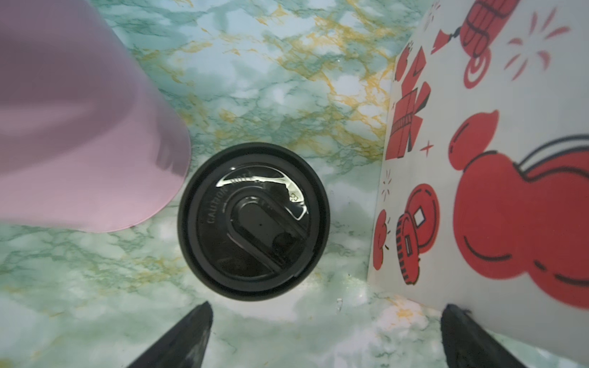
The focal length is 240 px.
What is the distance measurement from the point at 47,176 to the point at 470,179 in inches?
6.68

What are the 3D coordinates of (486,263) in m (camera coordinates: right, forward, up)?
(0.066, 0.076, -0.026)

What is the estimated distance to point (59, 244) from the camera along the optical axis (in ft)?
0.574

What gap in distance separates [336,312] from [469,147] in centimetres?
13.9

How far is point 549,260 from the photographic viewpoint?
0.057m

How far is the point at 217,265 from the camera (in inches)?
5.53

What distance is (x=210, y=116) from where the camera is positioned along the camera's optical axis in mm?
204

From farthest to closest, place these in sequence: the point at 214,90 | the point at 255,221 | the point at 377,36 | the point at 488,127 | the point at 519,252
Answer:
the point at 377,36, the point at 214,90, the point at 255,221, the point at 488,127, the point at 519,252

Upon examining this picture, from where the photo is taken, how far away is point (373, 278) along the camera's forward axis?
16.8 cm

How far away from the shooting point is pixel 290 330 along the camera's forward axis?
0.564 ft

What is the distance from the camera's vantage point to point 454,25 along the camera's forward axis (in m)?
0.127

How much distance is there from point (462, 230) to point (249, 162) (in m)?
0.115

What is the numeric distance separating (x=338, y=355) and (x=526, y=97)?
7.03 inches

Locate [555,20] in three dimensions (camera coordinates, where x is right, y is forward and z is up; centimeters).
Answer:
(8.5, 6.8, 5.0)

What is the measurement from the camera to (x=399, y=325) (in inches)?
7.00

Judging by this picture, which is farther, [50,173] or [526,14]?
[50,173]

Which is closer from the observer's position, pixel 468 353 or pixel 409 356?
pixel 468 353

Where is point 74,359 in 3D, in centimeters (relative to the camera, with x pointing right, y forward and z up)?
(-13.1, 16.1, -9.9)

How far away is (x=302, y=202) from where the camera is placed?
5.77 inches

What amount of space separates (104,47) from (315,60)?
6.67 inches

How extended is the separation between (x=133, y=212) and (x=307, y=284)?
0.410 feet

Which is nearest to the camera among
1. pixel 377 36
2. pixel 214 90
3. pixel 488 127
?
pixel 488 127

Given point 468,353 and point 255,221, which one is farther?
point 255,221
